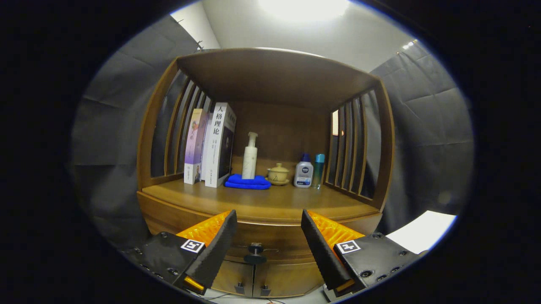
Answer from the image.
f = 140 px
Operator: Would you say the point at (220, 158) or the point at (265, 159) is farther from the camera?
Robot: The point at (265, 159)
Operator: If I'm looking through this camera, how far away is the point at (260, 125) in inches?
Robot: Approx. 21.0 inches
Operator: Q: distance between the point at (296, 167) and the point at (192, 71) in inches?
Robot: Approx. 20.8 inches
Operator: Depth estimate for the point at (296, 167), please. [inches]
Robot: Approx. 18.2 inches
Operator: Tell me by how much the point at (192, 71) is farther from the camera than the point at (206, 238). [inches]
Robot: Approx. 8.9 inches
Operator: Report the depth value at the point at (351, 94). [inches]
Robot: Approx. 15.3 inches
